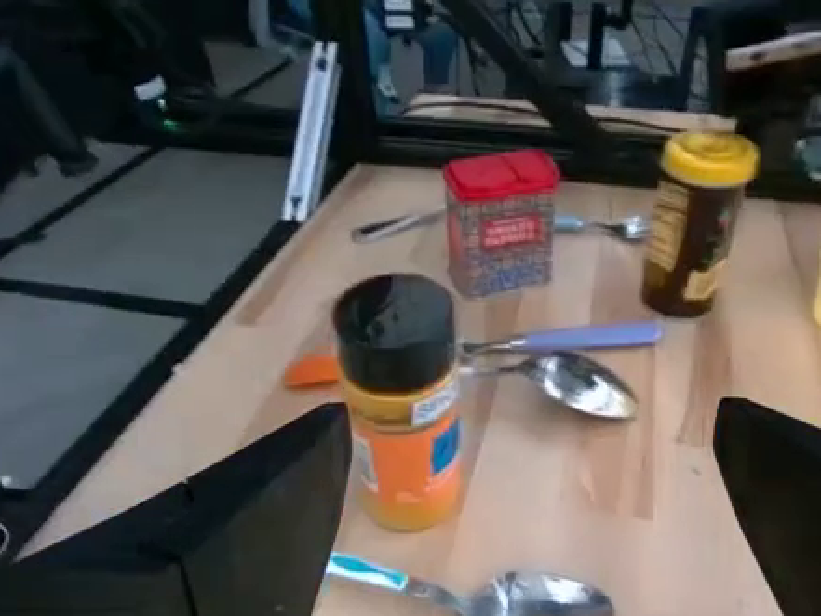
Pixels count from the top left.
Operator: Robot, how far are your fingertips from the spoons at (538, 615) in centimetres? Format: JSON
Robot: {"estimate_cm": 14.8}
